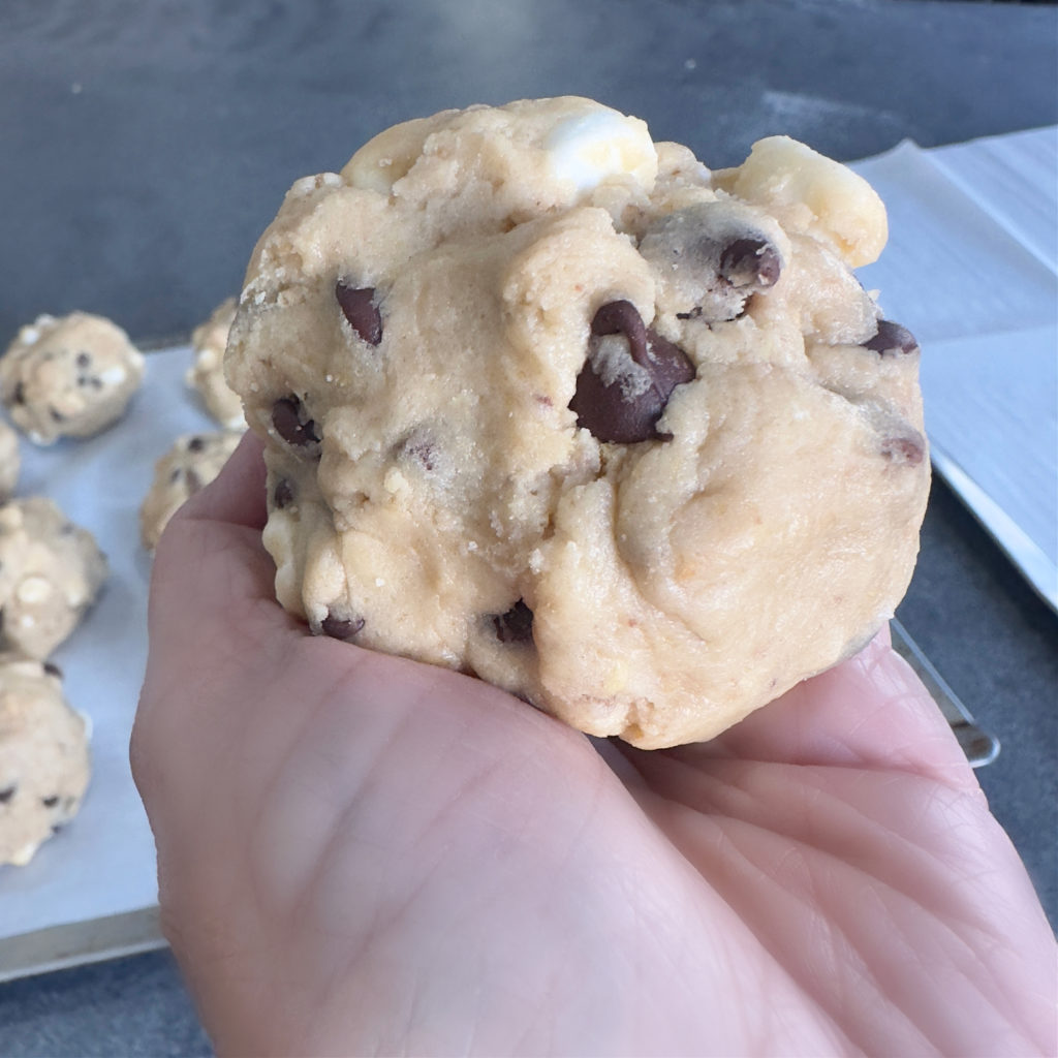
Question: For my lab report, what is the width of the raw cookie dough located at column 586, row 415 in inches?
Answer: about 2.8 inches

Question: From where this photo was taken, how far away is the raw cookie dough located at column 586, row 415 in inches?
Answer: about 5.7 inches

